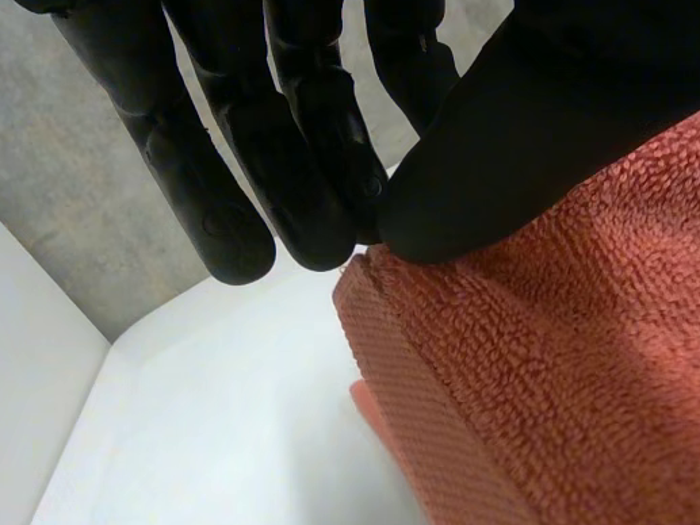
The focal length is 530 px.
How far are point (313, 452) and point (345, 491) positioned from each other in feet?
0.138

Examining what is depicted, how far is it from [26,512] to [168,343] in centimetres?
19.2

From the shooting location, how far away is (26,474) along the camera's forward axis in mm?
410

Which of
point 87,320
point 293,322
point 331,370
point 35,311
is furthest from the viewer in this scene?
point 87,320

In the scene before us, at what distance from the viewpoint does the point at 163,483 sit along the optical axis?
344mm

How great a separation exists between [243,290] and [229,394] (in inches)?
7.22

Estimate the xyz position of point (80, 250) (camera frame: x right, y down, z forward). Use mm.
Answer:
(-312, -13, 633)

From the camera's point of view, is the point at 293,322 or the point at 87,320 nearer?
the point at 293,322

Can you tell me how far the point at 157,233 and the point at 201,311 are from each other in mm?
132

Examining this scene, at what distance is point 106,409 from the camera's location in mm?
488

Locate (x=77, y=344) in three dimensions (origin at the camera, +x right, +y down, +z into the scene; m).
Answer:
(-0.294, 0.089, 0.587)

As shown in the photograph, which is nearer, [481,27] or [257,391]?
[257,391]

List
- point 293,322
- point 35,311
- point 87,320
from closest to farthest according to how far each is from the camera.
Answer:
point 293,322, point 35,311, point 87,320

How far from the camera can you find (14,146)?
0.586m

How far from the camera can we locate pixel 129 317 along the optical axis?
0.666 m

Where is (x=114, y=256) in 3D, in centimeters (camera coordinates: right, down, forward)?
(-27.7, -0.7, 64.3)

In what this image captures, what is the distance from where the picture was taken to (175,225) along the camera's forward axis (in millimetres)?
645

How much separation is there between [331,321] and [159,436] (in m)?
0.152

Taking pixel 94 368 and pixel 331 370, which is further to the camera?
pixel 94 368

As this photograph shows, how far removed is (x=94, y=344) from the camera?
2.022 ft

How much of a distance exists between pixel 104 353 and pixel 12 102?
0.937 feet

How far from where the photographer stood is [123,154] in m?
0.610

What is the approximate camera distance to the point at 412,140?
0.671 metres
